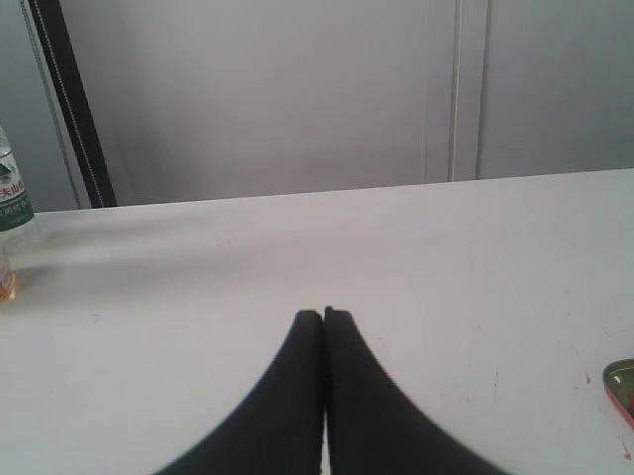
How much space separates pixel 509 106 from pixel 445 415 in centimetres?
73.7

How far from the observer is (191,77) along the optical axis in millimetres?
932

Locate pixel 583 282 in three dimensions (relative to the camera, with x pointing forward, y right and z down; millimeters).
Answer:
(483, 262, 66)

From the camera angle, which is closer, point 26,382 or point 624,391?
point 624,391

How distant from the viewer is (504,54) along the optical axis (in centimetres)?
89.2

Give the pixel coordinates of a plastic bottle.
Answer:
[8, 217]

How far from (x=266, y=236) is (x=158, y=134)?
0.471 metres

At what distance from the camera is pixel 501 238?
0.581 m

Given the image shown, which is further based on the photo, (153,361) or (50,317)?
(50,317)

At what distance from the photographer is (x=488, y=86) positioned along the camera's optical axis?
3.009 ft

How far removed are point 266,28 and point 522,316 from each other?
2.230 feet

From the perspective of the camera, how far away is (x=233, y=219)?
2.276ft

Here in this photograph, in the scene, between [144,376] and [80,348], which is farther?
[80,348]

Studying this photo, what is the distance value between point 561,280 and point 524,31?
564 mm

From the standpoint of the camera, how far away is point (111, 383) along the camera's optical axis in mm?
396

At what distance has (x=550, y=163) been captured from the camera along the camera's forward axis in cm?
97.8

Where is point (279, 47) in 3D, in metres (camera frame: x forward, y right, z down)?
(0.903, -0.067, -0.309)

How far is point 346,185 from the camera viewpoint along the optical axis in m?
1.008
